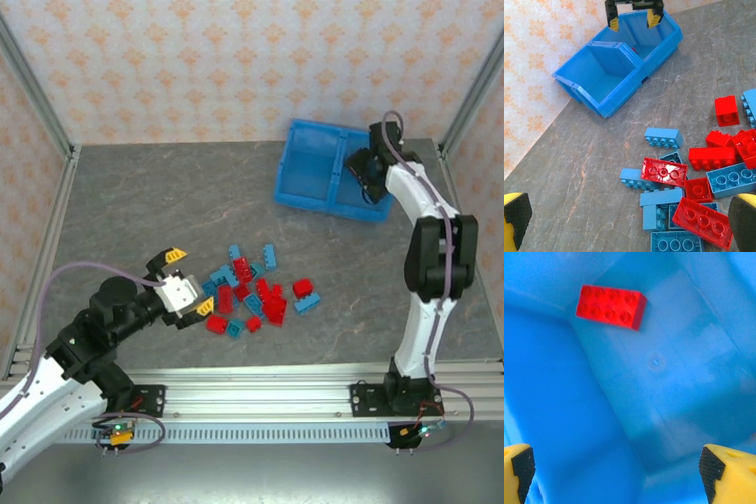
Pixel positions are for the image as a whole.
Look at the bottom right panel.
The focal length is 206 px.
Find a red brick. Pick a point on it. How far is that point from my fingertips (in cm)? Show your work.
Where the fingertips would meet: at (616, 453), depth: about 9.3 cm
Red brick: at (611, 306), depth: about 18.8 cm
Ahead = object depth - fingertip depth = 18.8 - 9.3 = 9.5 cm
Right of the fingertips: about -0.5 cm
Down from the fingertips: about -9.9 cm
Distance = sqrt(ahead^2 + right^2 + down^2) = sqrt(9.5^2 + (-0.5)^2 + (-9.9)^2) = 13.7 cm
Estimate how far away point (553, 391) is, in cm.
16.1
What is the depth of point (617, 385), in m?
0.211
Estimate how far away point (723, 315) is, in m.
0.165
